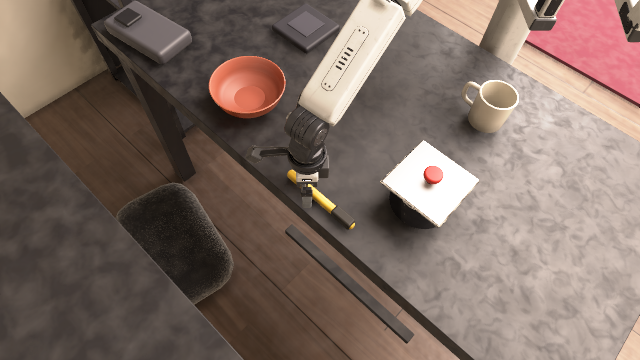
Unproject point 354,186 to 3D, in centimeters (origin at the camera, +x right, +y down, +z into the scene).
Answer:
(7.2, 1.4, 90.9)

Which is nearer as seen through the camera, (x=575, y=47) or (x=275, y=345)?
(x=275, y=345)

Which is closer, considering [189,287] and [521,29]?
[521,29]

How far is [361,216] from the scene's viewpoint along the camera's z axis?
87.5 centimetres

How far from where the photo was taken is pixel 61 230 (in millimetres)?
713

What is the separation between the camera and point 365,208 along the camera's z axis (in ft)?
2.901

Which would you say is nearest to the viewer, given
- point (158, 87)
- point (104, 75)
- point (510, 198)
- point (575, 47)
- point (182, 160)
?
point (510, 198)

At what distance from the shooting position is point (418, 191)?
2.636 ft

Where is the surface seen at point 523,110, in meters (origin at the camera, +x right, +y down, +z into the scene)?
(0.481, -0.164, 1.027)

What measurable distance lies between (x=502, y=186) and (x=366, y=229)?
0.312 metres

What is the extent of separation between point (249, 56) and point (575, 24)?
2034 millimetres

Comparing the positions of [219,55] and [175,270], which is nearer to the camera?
[219,55]

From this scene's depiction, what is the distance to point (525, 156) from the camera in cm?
96.1

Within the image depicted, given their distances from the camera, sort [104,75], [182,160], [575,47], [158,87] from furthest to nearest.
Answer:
[575,47] → [104,75] → [182,160] → [158,87]

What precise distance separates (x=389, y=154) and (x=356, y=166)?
0.265ft

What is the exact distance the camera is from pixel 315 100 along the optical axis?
0.682 metres

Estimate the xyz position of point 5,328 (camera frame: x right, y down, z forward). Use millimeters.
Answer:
(-458, 216, 634)

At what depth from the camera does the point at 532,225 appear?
0.877 meters

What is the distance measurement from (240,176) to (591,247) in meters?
1.270

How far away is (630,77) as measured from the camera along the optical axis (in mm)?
2097

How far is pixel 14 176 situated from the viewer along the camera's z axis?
76.0 cm

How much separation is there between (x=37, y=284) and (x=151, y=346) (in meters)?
0.210

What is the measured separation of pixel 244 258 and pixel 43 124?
1.094 metres
